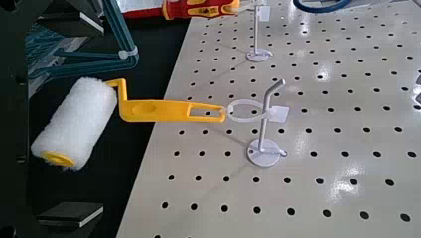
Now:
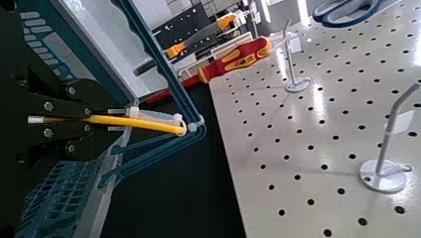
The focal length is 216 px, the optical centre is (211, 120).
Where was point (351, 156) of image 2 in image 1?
[254, 130]
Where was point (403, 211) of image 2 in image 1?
[257, 181]
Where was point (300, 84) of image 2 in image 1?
[260, 55]
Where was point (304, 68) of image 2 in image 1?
[273, 42]
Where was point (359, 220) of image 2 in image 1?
[225, 177]
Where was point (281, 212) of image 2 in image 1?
[177, 153]
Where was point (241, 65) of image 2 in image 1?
[204, 14]
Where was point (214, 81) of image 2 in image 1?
[195, 24]
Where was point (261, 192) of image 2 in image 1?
[171, 133]
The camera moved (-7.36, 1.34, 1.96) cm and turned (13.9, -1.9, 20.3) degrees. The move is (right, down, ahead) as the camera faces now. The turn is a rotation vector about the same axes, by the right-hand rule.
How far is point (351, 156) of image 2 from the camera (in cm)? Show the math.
Match in image 1: (254, 130)
Lens distortion: small
Without the rotation = (254, 130) rotated by (-13.9, 1.9, -20.3) degrees = (273, 165)
Disparity in x = 273 − 351 = -78 px
Pixels from centre = 273 − 211 = 62 px
Depth = (focal length × move right − pixels from centre × move ahead) / disparity = (216 × (-7.36) − 62 × 1.96) / (-78) = (-1589.76 − 121.52) / (-78) = -1711.28 / (-78) = 21.9 cm
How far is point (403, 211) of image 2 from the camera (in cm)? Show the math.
Match in image 1: (257, 181)
Lens distortion: small
Without the rotation = (257, 181) rotated by (-13.9, 1.9, -20.3) degrees = (299, 218)
Disparity in x = 299 − 403 = -104 px
Pixels from centre = 299 − 211 = 88 px
Depth = (focal length × move right − pixels from centre × move ahead) / disparity = (216 × (-7.36) − 88 × 1.96) / (-104) = (-1589.76 − 172.48) / (-104) = -1762.24 / (-104) = 16.9 cm
